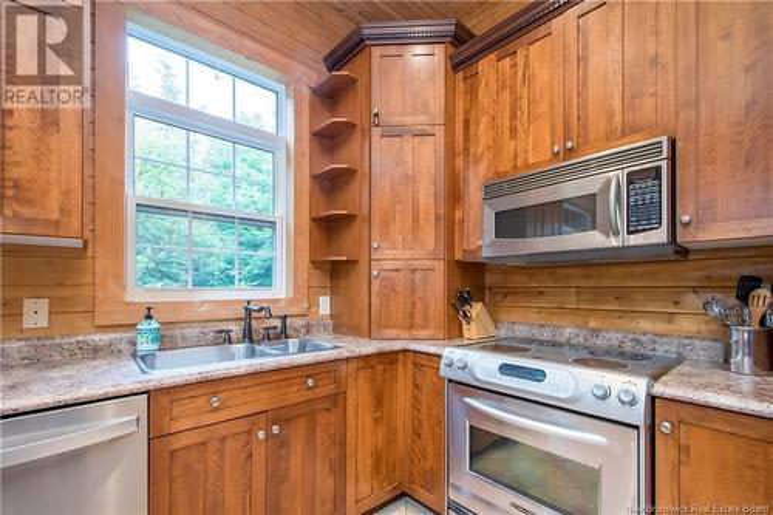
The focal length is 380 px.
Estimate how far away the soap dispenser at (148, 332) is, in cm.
173.9
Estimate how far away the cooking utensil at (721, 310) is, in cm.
147.8
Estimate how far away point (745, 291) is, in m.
1.46
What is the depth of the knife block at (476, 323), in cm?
221.7
